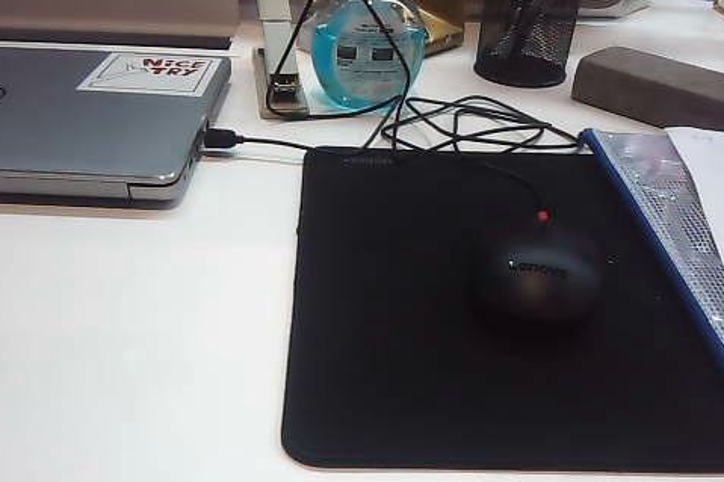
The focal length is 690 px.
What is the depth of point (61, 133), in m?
0.435
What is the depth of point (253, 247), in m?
0.381
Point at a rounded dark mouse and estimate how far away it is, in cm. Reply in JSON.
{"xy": [537, 272], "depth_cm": 31.7}
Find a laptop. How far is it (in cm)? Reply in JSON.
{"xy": [92, 127], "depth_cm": 44.3}
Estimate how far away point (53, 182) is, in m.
0.398
